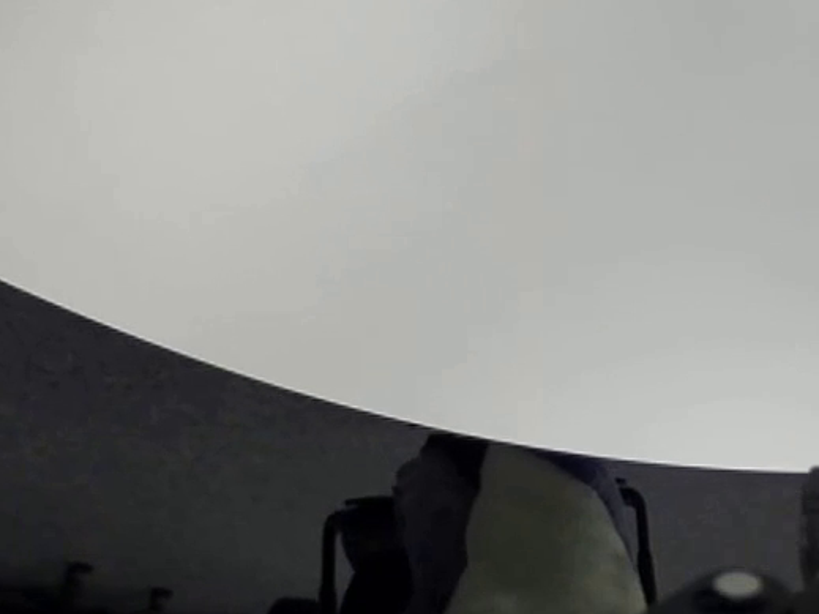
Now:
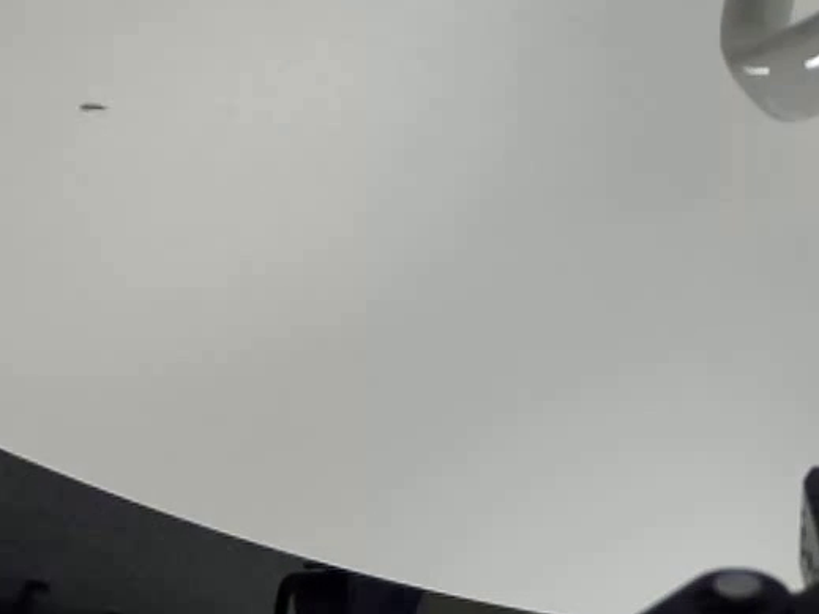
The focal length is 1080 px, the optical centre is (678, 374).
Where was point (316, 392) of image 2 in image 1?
[376, 181]
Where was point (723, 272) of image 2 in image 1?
out of view
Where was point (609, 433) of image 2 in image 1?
[691, 203]
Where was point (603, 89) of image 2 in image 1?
out of view
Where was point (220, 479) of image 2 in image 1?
[277, 315]
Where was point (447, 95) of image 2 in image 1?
out of view
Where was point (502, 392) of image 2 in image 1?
[576, 157]
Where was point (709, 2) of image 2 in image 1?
out of view
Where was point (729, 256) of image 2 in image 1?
out of view
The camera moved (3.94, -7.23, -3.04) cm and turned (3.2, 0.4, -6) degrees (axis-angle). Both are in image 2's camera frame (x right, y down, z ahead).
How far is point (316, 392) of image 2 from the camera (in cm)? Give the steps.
Same point in image 1: (376, 181)
Lens distortion: small
With the camera's turn undone = (376, 181) rotated by (-3.2, -0.4, 6) degrees = (389, 212)
Disparity in y = 212 - 392 = -180 px
Pixels from centre = 212 - 374 = -162 px
Depth = (focal length * move down - pixels from centre * move ahead) / disparity = (1080 * (-7.23) - (-162) * (-3.04)) / (-180) = (-7808.4 - 492.48) / (-180) = -8300.88 / (-180) = 46.1 cm
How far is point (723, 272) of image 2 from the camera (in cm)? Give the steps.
Same point in image 1: out of view, so can't triangulate
Depth ≈ 37.5 cm
